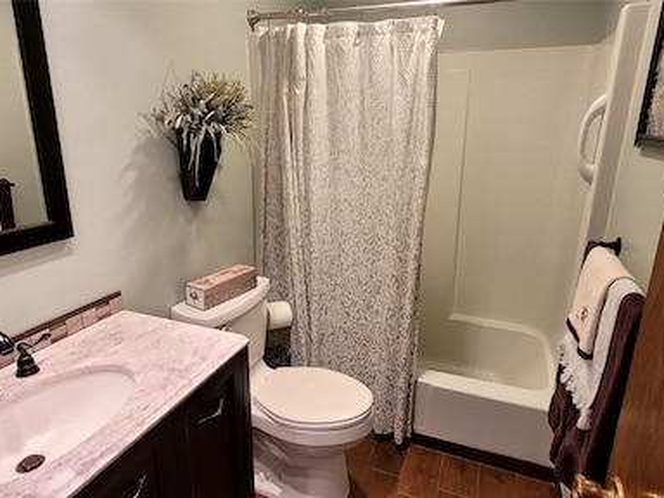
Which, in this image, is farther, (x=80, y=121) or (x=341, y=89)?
(x=341, y=89)

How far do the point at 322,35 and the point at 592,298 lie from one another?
4.46 ft

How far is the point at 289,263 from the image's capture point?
206cm

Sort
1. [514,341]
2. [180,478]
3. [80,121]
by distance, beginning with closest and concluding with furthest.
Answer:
[180,478], [80,121], [514,341]

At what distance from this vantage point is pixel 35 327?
1.18m

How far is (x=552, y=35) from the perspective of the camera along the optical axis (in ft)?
7.10

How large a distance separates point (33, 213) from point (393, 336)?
4.67 feet

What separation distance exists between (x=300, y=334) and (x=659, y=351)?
5.44 ft

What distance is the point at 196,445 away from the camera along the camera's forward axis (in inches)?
43.7

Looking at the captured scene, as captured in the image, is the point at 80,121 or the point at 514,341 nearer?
the point at 80,121

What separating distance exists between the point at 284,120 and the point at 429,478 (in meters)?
1.66

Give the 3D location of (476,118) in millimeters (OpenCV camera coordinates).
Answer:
(784, -709, 2399)

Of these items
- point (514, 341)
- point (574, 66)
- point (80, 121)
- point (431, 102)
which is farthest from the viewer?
point (514, 341)

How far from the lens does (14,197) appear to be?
1120mm

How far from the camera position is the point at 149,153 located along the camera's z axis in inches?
58.6

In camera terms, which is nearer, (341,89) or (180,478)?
(180,478)

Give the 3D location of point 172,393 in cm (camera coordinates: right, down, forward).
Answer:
(-37, 33, 101)

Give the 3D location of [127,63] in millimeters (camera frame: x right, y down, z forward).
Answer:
(-635, -576, 1359)

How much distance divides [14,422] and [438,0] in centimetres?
183

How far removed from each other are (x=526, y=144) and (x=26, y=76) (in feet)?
7.20

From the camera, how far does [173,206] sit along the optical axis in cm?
163

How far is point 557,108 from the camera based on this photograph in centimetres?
226

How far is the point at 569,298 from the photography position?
1919mm
